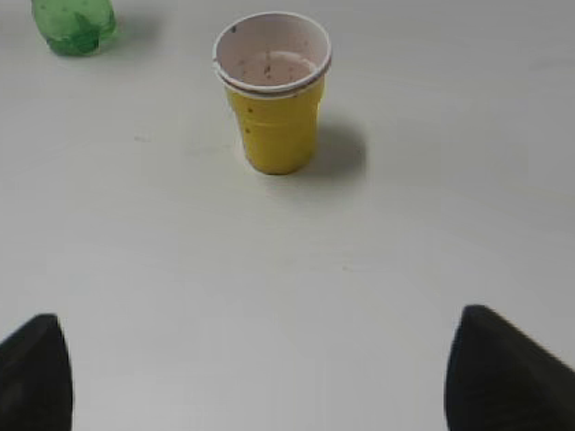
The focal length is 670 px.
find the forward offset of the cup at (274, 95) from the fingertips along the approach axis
271 millimeters
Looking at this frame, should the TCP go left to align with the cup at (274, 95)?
No
